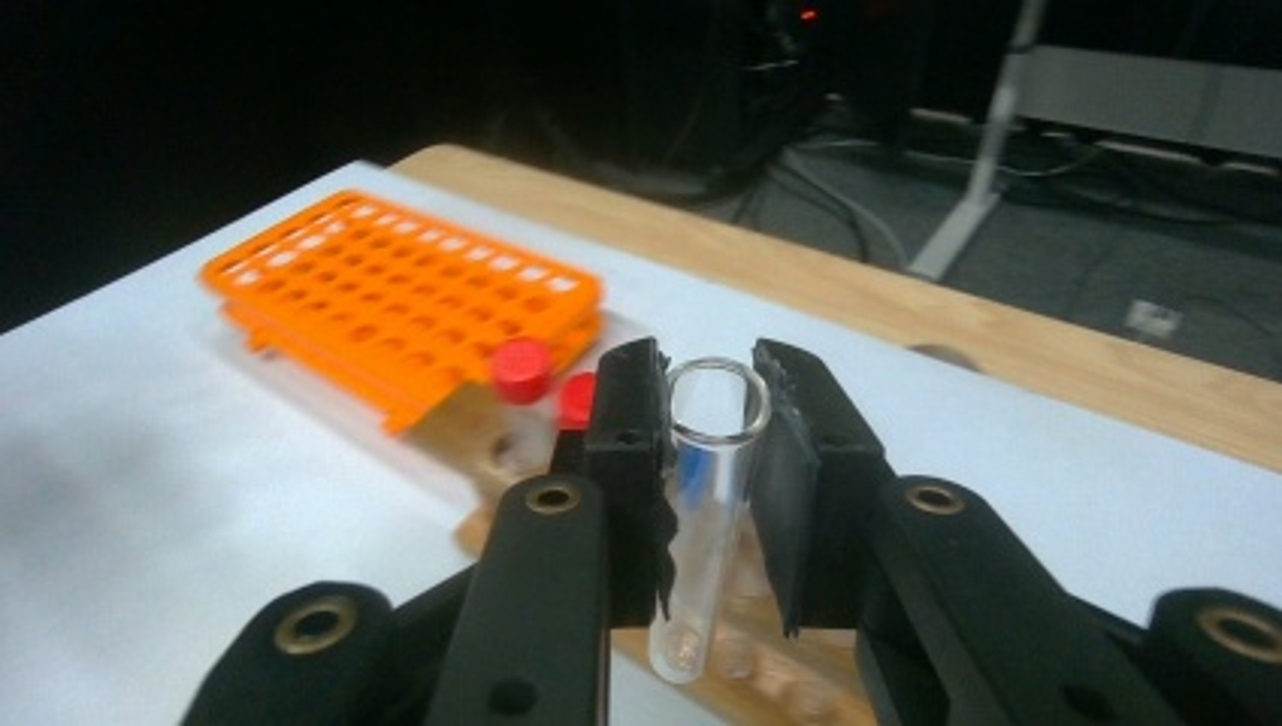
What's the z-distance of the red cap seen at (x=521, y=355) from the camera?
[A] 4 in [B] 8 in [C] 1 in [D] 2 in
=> [B] 8 in
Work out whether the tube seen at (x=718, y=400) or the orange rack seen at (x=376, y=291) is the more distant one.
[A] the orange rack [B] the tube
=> [A] the orange rack
